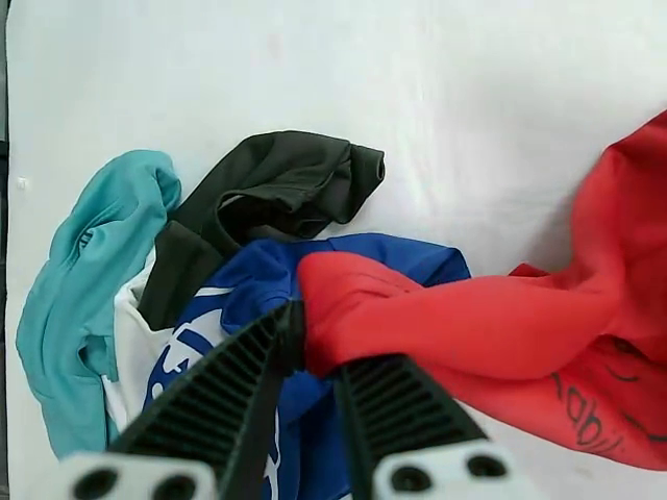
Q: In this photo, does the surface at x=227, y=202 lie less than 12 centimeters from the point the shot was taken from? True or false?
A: false
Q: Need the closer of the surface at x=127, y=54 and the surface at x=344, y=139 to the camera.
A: surface at x=344, y=139
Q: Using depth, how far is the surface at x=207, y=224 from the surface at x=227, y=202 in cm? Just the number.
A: 1.7
